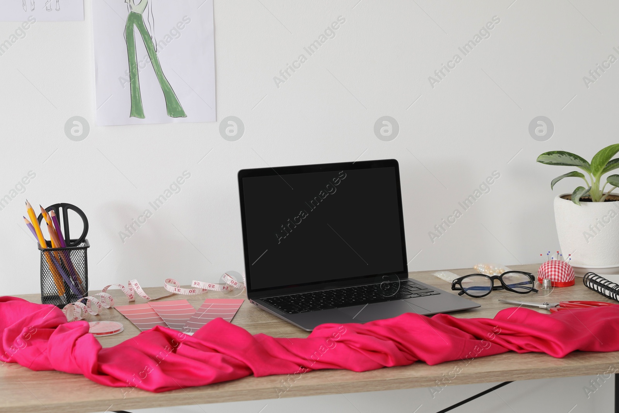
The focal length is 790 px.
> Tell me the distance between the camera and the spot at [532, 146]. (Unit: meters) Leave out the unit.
1.52
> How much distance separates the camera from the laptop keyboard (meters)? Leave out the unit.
1.24
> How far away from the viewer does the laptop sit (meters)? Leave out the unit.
1.30
